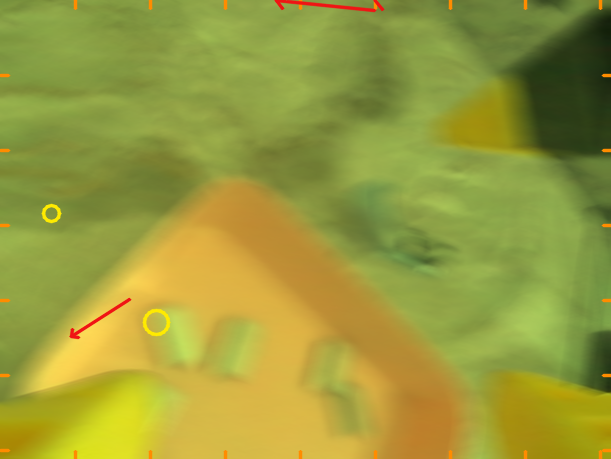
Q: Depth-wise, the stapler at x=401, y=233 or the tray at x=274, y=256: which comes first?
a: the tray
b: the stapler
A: a: the tray
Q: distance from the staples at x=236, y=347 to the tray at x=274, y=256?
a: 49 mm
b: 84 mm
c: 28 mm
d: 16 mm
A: a: 49 mm
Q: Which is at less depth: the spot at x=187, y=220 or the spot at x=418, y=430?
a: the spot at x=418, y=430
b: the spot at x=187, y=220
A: b: the spot at x=187, y=220
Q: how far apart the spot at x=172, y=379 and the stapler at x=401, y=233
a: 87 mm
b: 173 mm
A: b: 173 mm
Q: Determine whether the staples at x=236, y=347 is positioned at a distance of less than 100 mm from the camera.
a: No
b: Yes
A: a: No
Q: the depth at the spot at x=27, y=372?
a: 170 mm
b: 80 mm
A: a: 170 mm
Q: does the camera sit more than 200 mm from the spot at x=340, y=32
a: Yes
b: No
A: a: Yes
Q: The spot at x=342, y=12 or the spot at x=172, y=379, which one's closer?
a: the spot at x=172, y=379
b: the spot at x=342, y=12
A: a: the spot at x=172, y=379
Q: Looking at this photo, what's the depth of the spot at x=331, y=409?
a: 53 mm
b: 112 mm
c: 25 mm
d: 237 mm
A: d: 237 mm
